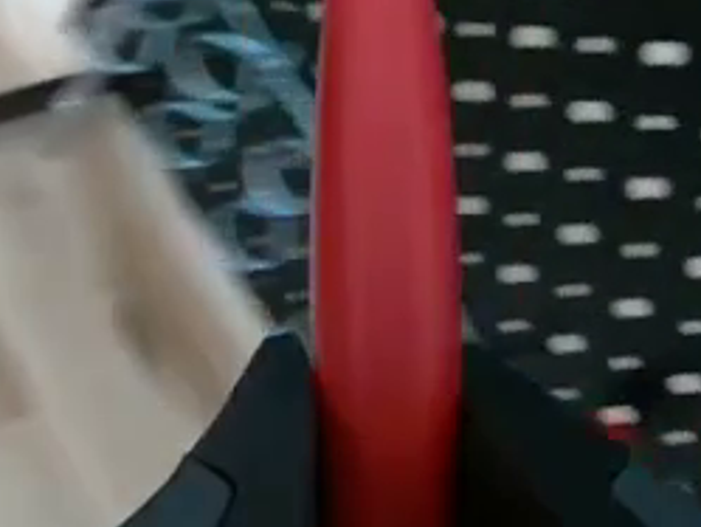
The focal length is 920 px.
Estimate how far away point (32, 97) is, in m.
0.376
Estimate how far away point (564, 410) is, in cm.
8.4
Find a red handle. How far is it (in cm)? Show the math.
Location: (384, 212)
Opposite edges: (313, 302), (460, 302)
Size in the image = 460 - 313 = 147 px
Actual size: about 1.4 cm
Distance = focal length * actual size / size in the image = 920 * 1.4 / 147 = 8.8 cm
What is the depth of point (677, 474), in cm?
26.6
